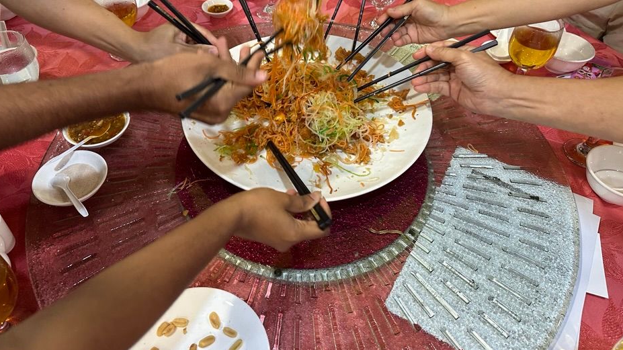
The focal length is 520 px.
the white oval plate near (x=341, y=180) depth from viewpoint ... 73.8 cm
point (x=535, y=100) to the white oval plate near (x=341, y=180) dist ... 29.5 cm
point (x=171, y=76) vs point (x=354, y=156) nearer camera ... Point (x=171, y=76)
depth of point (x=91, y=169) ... 74.5 cm
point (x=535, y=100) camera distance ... 72.9 cm
